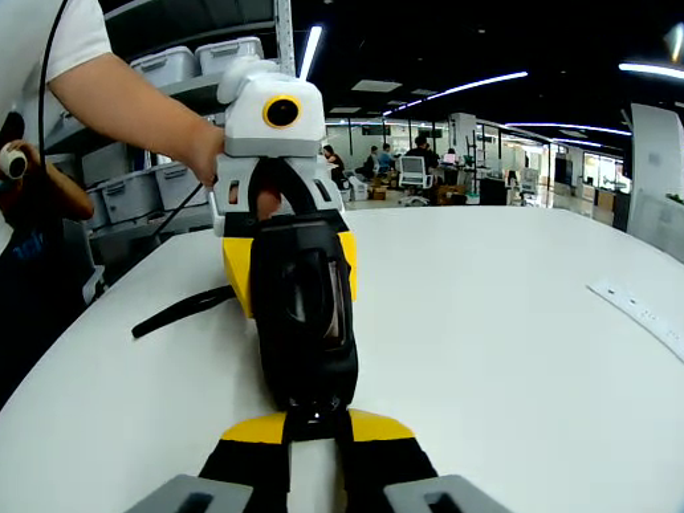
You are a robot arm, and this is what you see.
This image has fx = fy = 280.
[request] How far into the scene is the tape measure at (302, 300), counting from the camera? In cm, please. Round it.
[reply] 11 cm.
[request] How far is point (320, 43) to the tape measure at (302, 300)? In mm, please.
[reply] 3864 mm.
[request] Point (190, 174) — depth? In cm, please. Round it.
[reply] 113 cm.
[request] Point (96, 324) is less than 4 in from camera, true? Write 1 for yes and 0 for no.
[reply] 0
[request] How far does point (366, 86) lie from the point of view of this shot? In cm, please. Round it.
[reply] 465 cm.
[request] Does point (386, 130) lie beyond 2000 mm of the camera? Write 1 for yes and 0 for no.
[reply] 1
